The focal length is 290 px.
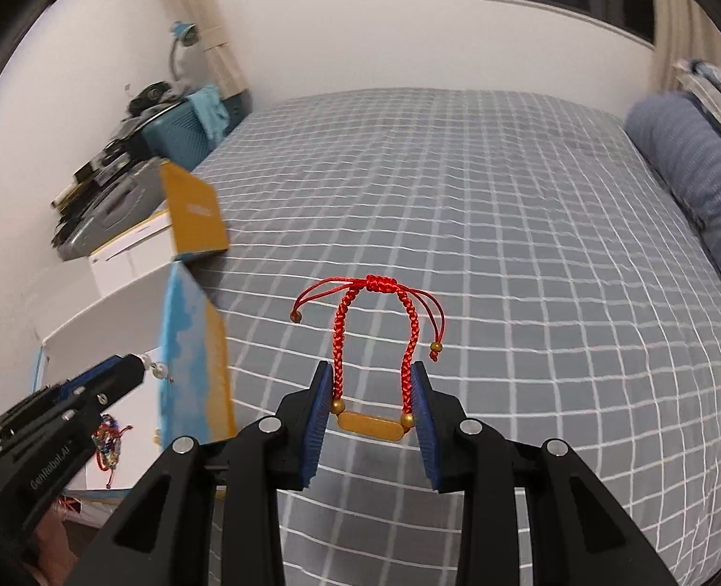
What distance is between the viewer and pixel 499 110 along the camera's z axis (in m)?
0.686

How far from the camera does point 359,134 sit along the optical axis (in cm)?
73.7

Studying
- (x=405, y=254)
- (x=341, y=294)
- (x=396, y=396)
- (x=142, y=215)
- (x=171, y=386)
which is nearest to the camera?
(x=171, y=386)

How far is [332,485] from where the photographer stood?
8.70 inches

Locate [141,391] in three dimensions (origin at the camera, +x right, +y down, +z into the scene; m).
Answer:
(-0.308, 0.134, 0.307)

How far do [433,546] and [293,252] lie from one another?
415mm

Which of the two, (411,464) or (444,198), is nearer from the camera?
(411,464)

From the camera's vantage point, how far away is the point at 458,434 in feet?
0.222

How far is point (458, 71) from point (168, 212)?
1.015 meters

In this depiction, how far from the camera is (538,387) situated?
23.8 centimetres

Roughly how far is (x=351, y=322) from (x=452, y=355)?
119 mm

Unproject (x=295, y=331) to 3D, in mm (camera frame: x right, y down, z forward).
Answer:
(-75, 44, 333)

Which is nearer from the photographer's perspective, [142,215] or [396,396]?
[396,396]

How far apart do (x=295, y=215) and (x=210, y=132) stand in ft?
2.383

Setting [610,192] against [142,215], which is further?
[142,215]

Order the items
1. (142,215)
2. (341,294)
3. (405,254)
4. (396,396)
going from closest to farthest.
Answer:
(396,396) < (341,294) < (405,254) < (142,215)

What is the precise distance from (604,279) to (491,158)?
1.263 ft

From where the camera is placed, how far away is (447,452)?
6.5 centimetres

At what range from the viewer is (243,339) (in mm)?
338

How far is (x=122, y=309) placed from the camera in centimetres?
28.2

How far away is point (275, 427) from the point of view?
0.232 ft

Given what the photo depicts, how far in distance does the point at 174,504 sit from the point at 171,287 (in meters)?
0.258

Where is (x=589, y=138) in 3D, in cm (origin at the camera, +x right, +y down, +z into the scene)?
(66.8, -46.5, 57.1)
